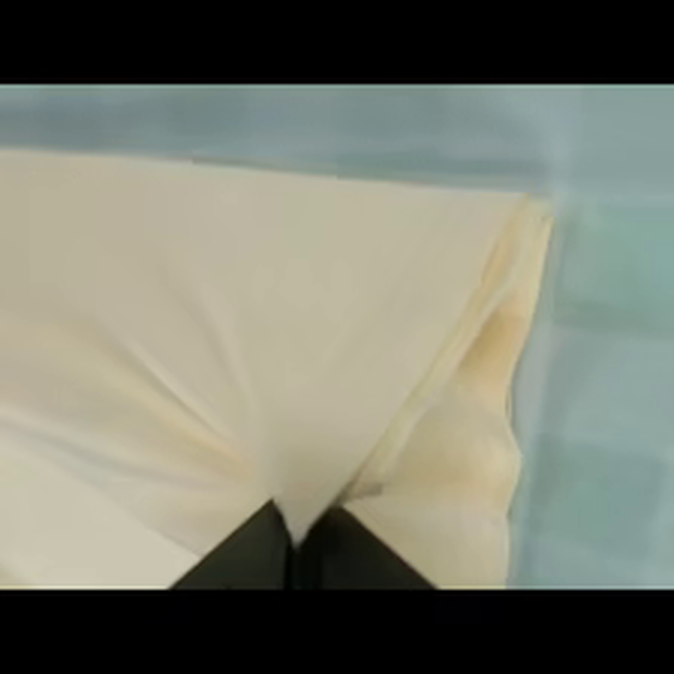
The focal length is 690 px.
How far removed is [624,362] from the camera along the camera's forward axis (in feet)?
0.732

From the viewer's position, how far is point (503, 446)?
24.9cm

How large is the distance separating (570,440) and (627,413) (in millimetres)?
22

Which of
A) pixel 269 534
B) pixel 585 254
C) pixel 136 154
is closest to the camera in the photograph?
pixel 269 534

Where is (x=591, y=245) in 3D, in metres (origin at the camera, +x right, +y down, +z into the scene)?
(0.093, -0.040, 0.216)

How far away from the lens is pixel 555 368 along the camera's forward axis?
236 millimetres

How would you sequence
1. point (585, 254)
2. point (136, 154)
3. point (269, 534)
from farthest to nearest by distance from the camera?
point (136, 154) → point (585, 254) → point (269, 534)

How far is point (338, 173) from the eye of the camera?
25.4cm

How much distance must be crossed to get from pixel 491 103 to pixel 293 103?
2.90 inches

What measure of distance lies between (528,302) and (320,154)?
92 millimetres

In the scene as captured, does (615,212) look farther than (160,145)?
No

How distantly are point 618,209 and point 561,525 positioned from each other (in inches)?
4.54

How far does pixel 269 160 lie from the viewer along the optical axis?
26.7cm

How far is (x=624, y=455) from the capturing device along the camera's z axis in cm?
23.4

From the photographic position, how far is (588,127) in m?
0.205

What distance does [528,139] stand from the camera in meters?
0.215

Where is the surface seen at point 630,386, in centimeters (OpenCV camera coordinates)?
(11.0, 0.4, 22.5)

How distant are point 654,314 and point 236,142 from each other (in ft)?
0.536

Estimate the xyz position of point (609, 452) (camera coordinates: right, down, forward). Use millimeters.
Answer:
(108, 27, 236)

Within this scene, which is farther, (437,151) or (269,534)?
(437,151)

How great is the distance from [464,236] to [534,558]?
0.414 ft

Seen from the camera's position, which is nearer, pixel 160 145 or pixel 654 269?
pixel 654 269

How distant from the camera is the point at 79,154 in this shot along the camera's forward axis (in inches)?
12.40
